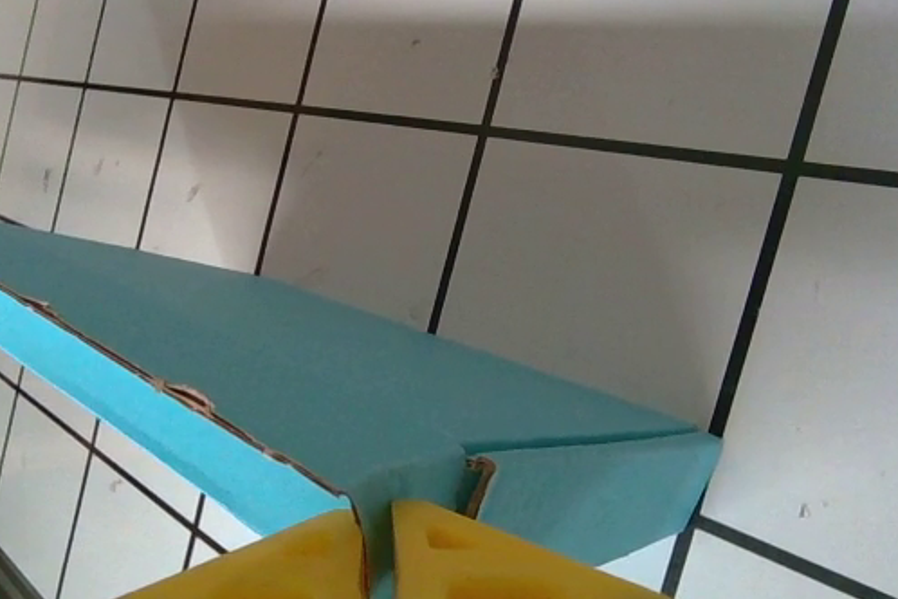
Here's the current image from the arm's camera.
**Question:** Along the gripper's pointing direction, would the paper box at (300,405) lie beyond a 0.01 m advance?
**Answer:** Yes

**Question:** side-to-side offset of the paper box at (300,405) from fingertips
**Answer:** Left by 12 mm

